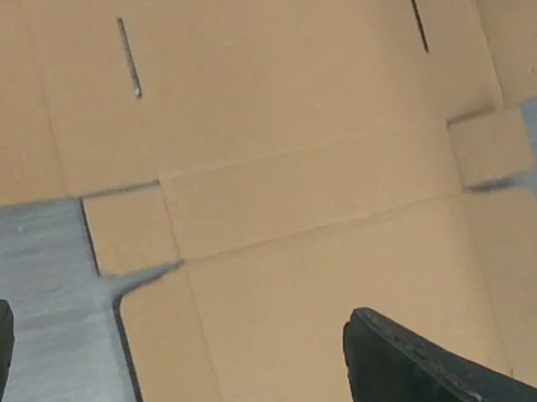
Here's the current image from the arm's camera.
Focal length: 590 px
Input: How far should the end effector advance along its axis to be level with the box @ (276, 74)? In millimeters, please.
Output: 303 millimeters
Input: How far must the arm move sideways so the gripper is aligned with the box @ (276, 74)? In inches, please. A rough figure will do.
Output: Right by 3 inches
